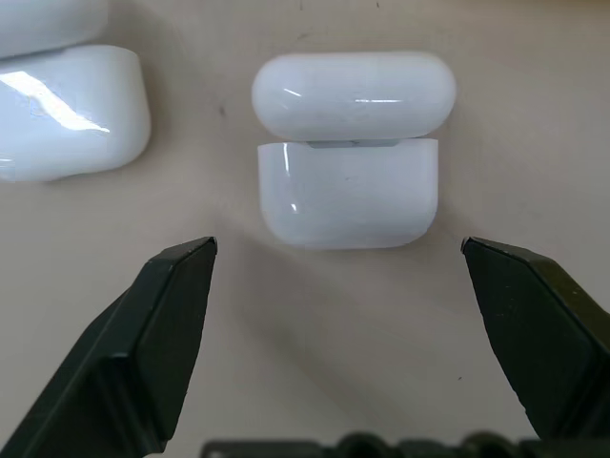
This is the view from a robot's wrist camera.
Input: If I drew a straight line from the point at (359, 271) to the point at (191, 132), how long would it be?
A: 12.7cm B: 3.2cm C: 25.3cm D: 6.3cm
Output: D
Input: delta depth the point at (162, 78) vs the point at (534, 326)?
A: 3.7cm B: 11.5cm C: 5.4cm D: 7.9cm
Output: A
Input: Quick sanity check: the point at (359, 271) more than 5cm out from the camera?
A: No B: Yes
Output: B
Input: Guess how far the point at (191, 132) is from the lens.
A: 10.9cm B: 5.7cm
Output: A
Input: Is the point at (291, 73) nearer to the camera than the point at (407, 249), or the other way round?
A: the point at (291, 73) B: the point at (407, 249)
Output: A
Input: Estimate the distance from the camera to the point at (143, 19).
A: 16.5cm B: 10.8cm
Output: B
